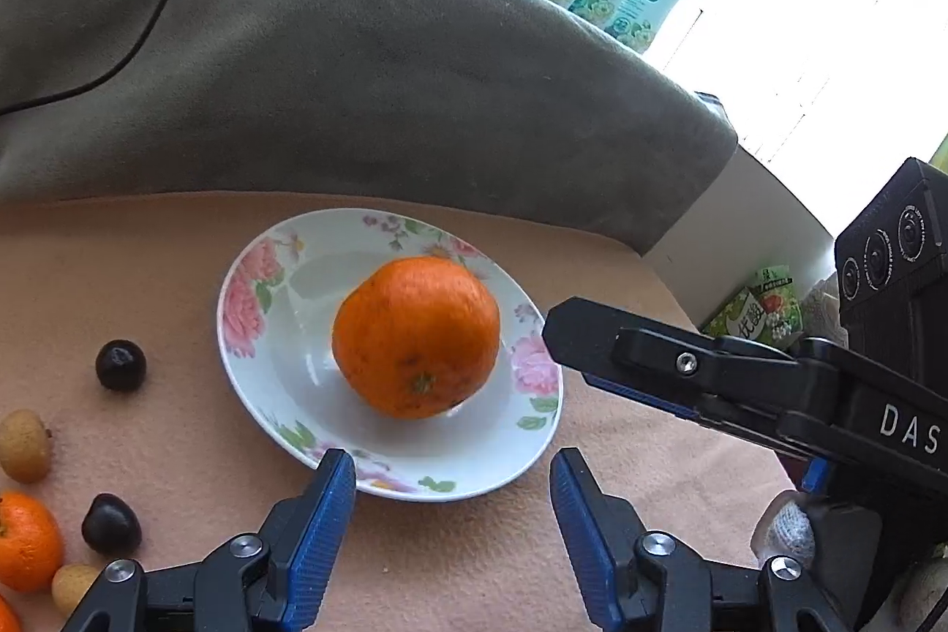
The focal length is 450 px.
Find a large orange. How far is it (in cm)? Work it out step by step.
Pixel: (417, 333)
Edges: (354, 390), (482, 284)
Apparent span = sqrt((482 - 354)^2 + (390 - 284)^2) = 166 px
Actual span: about 6.7 cm
Depth = focal length * actual span / apparent span = 450 * 6.7 / 166 = 18.2 cm
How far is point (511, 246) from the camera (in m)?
0.353
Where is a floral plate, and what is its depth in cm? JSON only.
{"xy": [282, 293], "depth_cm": 21.7}
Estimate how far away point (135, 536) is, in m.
0.122
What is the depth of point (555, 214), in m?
0.391
